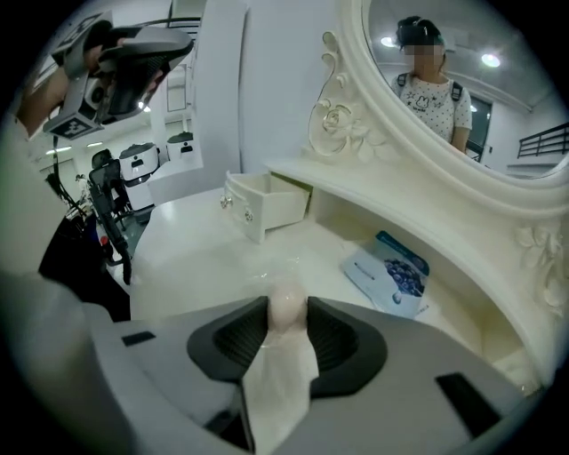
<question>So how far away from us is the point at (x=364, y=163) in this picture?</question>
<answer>220 mm</answer>
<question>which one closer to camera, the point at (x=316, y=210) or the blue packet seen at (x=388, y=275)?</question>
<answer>the blue packet seen at (x=388, y=275)</answer>
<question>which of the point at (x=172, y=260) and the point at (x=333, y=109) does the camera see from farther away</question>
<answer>the point at (x=333, y=109)</answer>
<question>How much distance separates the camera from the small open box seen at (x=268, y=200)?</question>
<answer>187 mm</answer>
